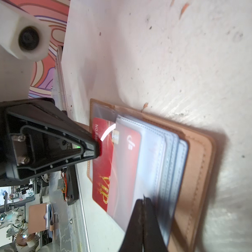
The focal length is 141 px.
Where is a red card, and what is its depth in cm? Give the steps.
Location: (102, 174)
Endpoints: (96, 202), (103, 119)
Size in the image = √((103 − 96)² + (202 − 119)²) = 83 px
Actual size ≈ 8.5 cm
Distance from the camera = focal length × actual size / size in the image = 141 × 8.5 / 83 = 14.4 cm
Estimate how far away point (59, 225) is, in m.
0.444
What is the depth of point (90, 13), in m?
0.204
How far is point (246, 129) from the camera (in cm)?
6.0
